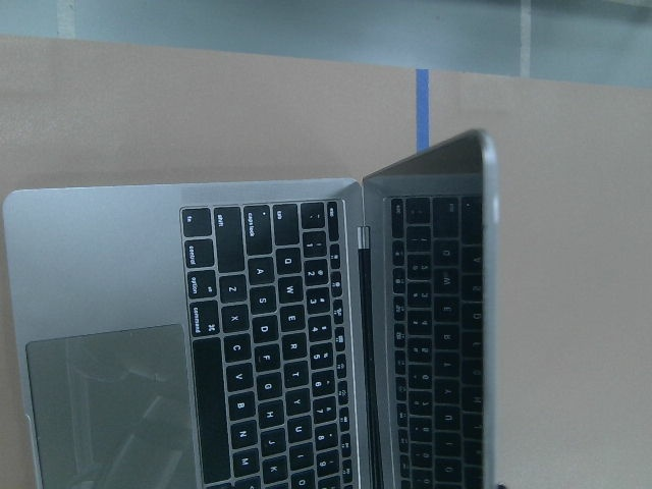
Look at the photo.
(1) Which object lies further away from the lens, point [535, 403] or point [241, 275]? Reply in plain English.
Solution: Between point [535, 403] and point [241, 275], the greater distance from the camera belongs to point [535, 403].
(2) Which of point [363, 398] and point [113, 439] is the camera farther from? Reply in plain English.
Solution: Comparing how far point [363, 398] and point [113, 439] are from the camera, the farther is point [363, 398].
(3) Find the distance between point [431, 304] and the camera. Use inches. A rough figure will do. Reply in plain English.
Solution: The distance between the lens and point [431, 304] is 13 inches.
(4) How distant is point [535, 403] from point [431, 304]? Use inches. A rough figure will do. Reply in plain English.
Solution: As the crow flies, point [431, 304] to point [535, 403] is 6 inches.
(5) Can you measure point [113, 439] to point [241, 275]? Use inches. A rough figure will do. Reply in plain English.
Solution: Going straight from point [113, 439] to point [241, 275] covers 5 inches.
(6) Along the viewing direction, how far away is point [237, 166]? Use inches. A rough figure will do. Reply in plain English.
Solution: Along the camera's viewing axis, point [237, 166] is 12 inches out.
